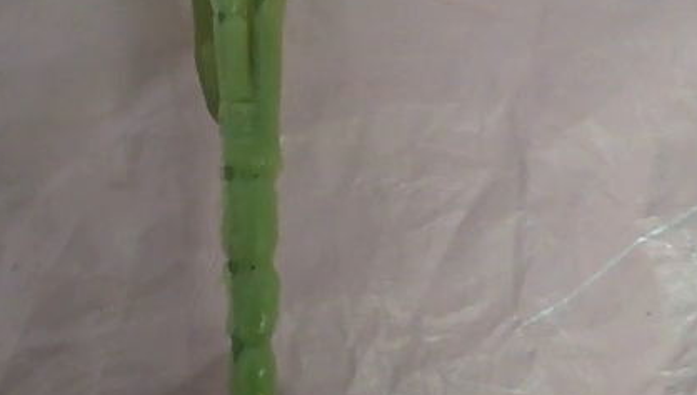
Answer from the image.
Depth reading at the surface at (379, 339)? 100 millimeters from the camera.
How far from the camera would you say the surface at (637, 134) is? Around 111 millimeters.
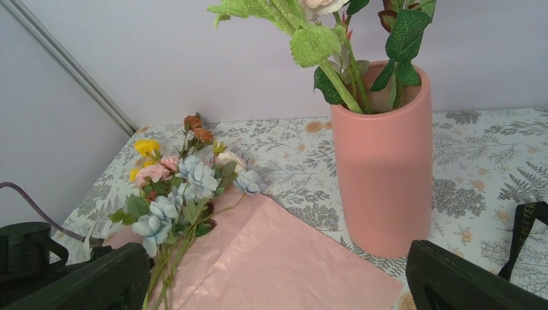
Depth reading at the surface at (472, 19)? 429 millimeters from the camera.
How far from the camera would you say the surface at (463, 163) is? Around 477 millimeters.
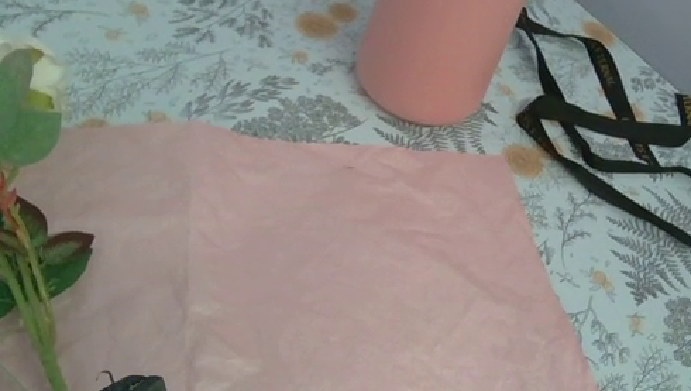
Depth reading at the surface at (176, 17)? 567 millimeters from the camera.
How far from the camera would you say the surface at (212, 266) is? Around 415 millimeters.
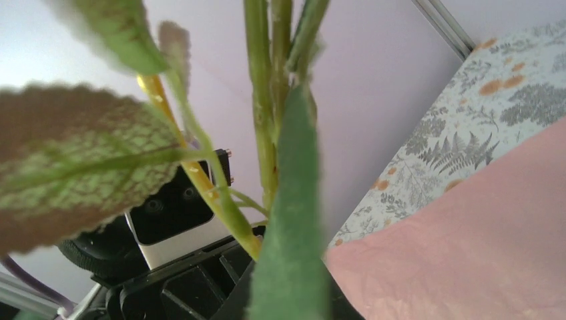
Depth reading at the surface at (197, 270)? 145 millimeters from the camera.
How far from the camera would you say the surface at (226, 283) is? Around 143 millimeters.
